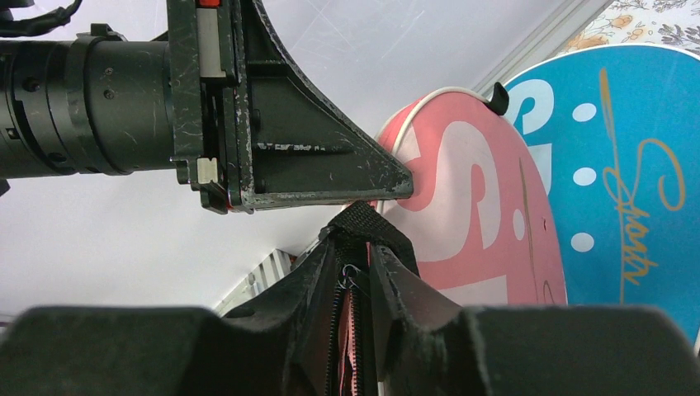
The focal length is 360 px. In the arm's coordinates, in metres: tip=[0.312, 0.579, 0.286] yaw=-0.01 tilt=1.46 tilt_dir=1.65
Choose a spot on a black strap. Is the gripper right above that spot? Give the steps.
Black strap: at (358, 227)
Going straight down, the gripper lands at: (351, 245)
Error right in the picture ~ 0.005 m
Error up in the picture ~ 0.006 m
Picture right, in the arm's axes = (cos(yaw), sin(yaw)) = (cos(-0.01), sin(-0.01)) = (1.000, -0.010)
Picture up, in the arm's axes = (-sin(yaw), cos(yaw)) = (0.010, 1.000)
Move = error right * picture right + error up * picture up = 0.005 * (1.000, -0.010) + 0.006 * (0.010, 1.000) = (0.005, 0.006) m
New position = tip + move = (0.312, 0.579) + (0.005, 0.006) = (0.317, 0.585) m
Distance to move = sqrt(0.005**2 + 0.006**2) = 0.008 m
Lined up (within 0.02 m)? 0.008 < 0.02, so yes
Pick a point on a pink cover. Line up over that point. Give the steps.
Pink cover: at (475, 220)
Going straight down, the gripper lands at: (351, 245)
Error right in the picture ~ 0.031 m
Error up in the picture ~ 0.031 m
Picture right, in the arm's axes = (cos(yaw), sin(yaw)) = (cos(-0.01), sin(-0.01)) = (1.000, -0.010)
Picture up, in the arm's axes = (-sin(yaw), cos(yaw)) = (0.010, 1.000)
Move = error right * picture right + error up * picture up = 0.031 * (1.000, -0.010) + 0.031 * (0.010, 1.000) = (0.031, 0.031) m
New position = tip + move = (0.312, 0.579) + (0.031, 0.031) = (0.343, 0.610) m
Distance to move = sqrt(0.031**2 + 0.031**2) = 0.044 m
Lined up already (within 0.02 m)? 0.044 >= 0.02, so no
